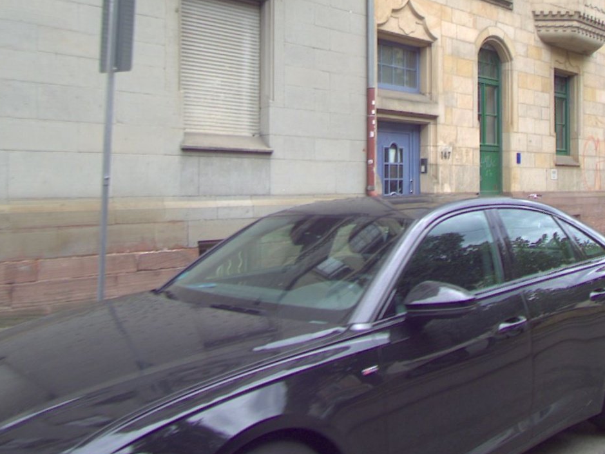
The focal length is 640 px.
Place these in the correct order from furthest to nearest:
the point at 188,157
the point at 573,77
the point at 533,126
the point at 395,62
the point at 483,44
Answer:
the point at 573,77 > the point at 533,126 > the point at 483,44 > the point at 395,62 > the point at 188,157

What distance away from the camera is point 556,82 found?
539 inches

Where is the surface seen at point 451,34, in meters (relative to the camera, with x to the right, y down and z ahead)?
(2.53, -3.14, 10.69)

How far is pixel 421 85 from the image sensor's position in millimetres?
10608

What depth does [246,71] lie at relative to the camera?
8.12 metres

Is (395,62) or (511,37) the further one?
(511,37)

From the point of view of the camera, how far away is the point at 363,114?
30.5ft

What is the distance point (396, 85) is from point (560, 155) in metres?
5.19

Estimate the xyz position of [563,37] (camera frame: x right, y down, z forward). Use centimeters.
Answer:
(526, -367, 1275)

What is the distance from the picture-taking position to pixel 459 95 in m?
10.9

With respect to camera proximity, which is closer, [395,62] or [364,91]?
[364,91]

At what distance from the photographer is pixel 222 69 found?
7853 mm

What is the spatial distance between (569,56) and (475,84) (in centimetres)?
246

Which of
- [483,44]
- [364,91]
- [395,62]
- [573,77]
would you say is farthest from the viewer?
[573,77]

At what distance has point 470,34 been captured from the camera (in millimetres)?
10993

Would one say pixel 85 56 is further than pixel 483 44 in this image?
No

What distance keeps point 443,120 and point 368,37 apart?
2.22 metres

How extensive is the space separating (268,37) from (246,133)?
1235 millimetres

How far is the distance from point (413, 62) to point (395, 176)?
1.93m

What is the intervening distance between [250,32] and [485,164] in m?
5.76

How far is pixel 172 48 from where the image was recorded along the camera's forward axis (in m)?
7.12

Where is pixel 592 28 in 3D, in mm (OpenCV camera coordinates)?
(5956, -3916, 13003)

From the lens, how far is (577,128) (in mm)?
14002
